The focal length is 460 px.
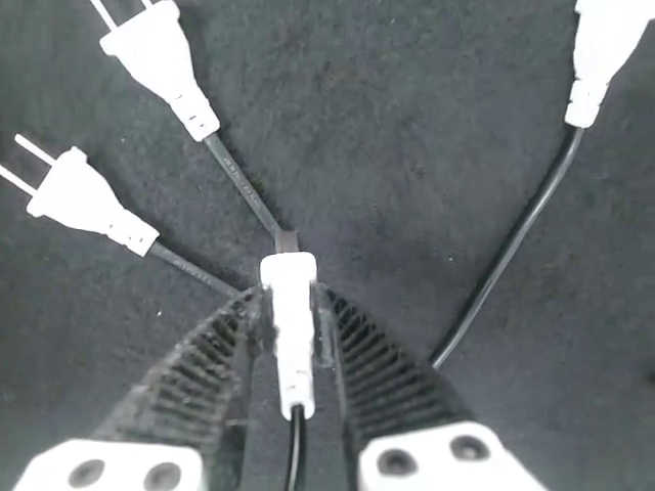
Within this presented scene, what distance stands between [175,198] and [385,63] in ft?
0.278

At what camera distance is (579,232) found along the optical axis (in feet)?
0.568

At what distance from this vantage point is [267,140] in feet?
0.521

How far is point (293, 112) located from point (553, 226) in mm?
103

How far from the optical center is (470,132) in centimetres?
16.1

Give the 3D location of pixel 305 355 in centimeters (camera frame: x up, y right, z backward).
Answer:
(-3.1, -0.4, -12.4)

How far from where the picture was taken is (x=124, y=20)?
0.146 m

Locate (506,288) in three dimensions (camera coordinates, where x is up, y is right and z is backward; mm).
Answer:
(-19, 71, -179)

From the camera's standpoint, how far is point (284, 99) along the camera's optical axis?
0.509ft

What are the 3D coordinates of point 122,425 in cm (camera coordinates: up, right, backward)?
(-3.3, -3.5, -8.2)

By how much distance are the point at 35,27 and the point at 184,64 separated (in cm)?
4.8

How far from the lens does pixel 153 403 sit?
0.087 m

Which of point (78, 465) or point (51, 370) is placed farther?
point (51, 370)

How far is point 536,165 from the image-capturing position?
165mm

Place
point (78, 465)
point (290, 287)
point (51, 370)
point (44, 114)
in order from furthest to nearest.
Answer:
point (51, 370) → point (44, 114) → point (290, 287) → point (78, 465)

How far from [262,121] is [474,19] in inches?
2.99

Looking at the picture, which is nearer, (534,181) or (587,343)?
(534,181)

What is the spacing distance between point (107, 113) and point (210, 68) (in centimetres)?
3.7

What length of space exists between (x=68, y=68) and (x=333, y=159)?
9.0cm

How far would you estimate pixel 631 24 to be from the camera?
0.487 ft

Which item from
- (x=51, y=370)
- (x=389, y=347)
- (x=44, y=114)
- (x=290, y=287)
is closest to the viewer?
(x=389, y=347)

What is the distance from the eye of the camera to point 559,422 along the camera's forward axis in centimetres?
19.8

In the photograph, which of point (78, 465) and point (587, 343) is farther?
point (587, 343)
